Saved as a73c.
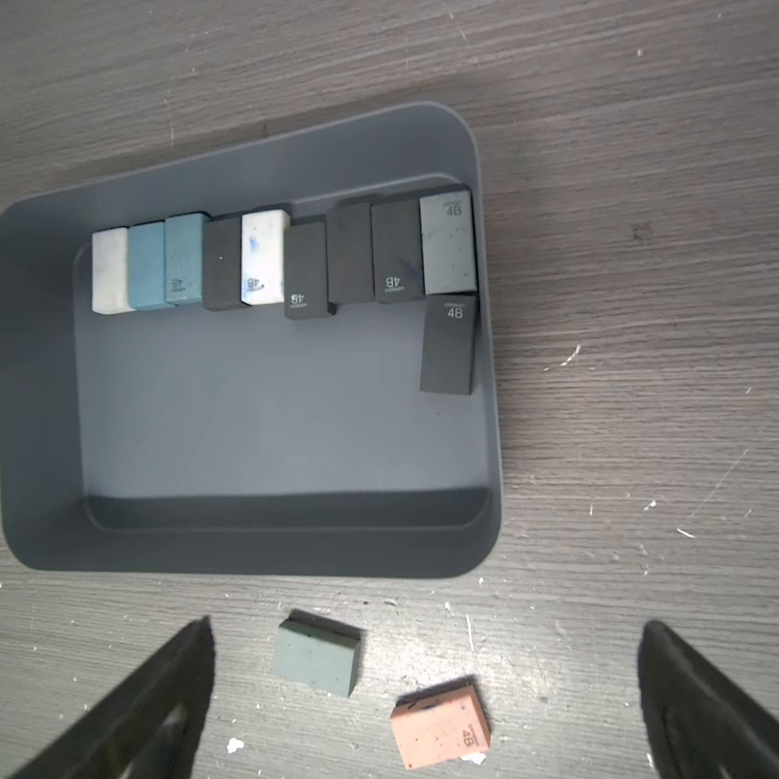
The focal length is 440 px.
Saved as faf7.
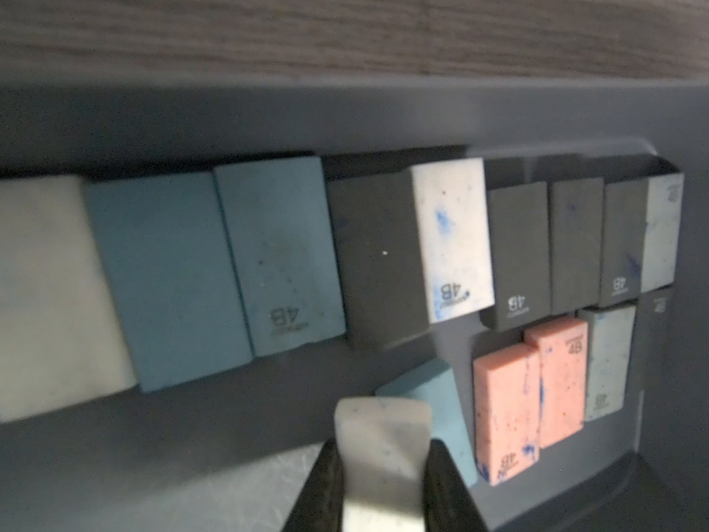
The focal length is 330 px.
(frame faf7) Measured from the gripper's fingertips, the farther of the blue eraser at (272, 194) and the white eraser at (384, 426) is the blue eraser.
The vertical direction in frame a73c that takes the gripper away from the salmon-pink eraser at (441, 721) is up.
